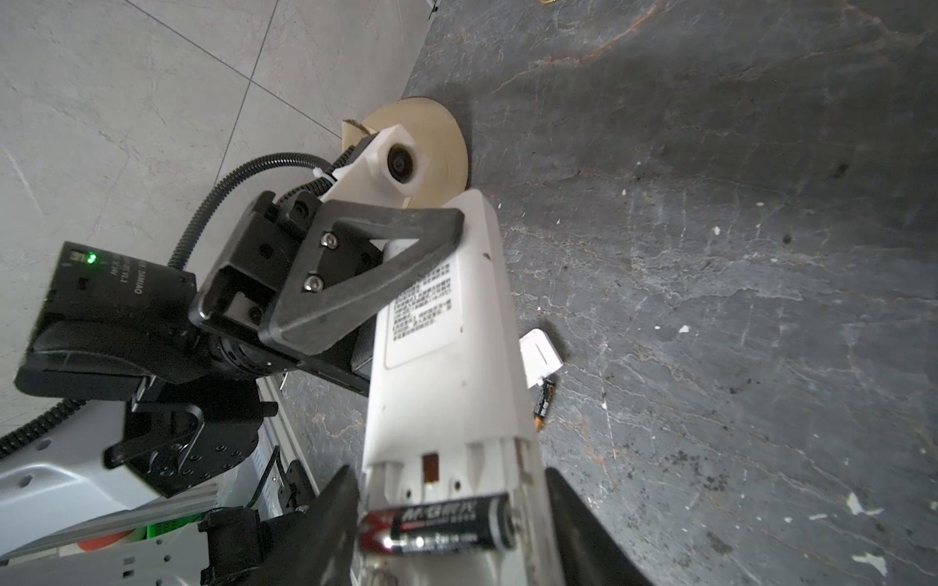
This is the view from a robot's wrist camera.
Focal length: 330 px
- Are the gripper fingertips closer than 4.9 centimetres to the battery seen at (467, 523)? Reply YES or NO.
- YES
